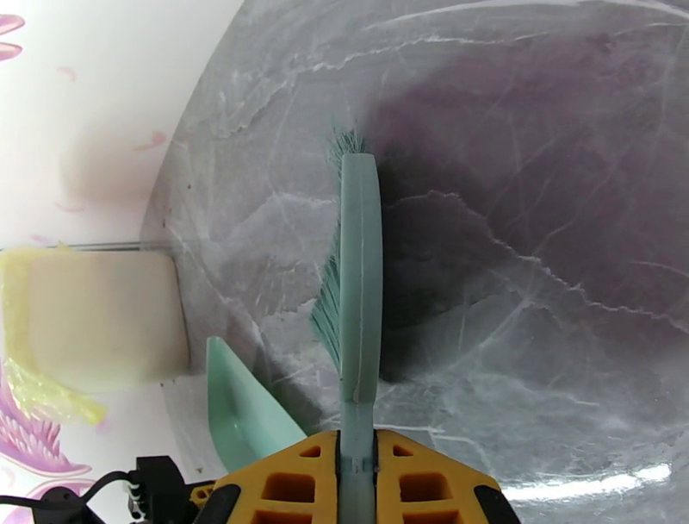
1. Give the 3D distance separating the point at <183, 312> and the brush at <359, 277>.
approx. 433 millimetres
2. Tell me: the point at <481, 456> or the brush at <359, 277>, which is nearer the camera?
the brush at <359, 277>
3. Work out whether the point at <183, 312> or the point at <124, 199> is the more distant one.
the point at <124, 199>
